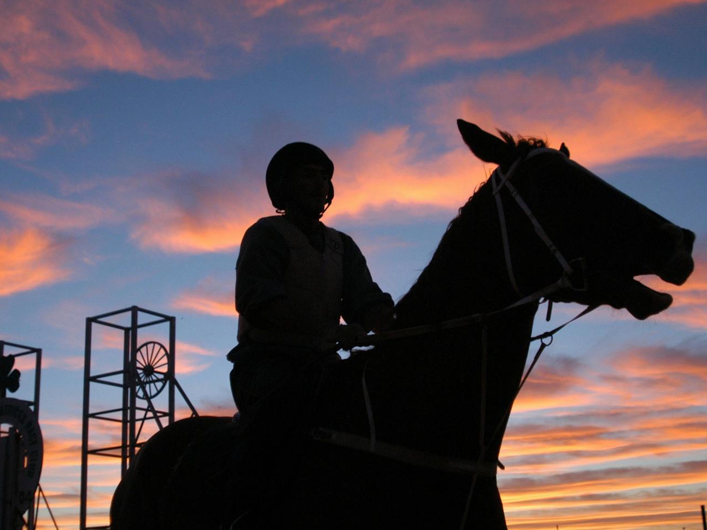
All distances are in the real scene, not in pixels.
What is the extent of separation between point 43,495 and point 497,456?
48.9 feet

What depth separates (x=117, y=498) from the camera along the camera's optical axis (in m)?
5.33

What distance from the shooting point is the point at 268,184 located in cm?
498

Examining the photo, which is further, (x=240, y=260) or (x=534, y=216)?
(x=240, y=260)

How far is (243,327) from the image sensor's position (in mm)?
4336

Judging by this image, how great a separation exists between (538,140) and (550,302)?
2.76ft

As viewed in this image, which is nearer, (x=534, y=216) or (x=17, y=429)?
(x=534, y=216)

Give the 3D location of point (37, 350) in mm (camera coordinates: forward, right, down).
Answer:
(19097, -7502, 2035)

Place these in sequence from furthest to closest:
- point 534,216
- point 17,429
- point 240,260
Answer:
1. point 17,429
2. point 240,260
3. point 534,216

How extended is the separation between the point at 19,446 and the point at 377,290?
1182cm

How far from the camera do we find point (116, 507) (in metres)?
5.27

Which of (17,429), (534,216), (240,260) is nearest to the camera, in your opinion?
(534,216)

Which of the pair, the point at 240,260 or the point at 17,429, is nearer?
the point at 240,260

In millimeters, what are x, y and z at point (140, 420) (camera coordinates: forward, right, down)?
(17916, -4755, 3463)

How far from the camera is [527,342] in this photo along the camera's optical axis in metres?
3.37

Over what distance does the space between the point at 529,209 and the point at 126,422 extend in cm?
1589

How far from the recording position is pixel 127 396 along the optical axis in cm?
1787

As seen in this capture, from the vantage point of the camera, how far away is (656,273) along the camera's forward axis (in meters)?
3.05

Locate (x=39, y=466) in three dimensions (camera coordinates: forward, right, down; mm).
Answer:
(14239, -5552, 3563)

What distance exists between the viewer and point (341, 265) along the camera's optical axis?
4.70 metres

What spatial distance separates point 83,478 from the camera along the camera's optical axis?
58.3ft

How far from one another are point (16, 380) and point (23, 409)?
262 cm

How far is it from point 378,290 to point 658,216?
1988mm
